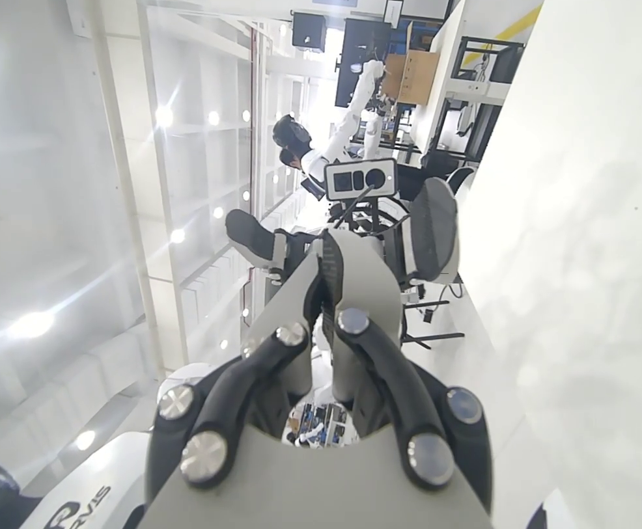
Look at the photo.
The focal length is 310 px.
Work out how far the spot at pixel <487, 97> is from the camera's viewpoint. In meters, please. about 1.24 m
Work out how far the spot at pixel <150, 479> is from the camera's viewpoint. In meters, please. about 0.06 m
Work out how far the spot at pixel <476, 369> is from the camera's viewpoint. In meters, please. about 1.76 m
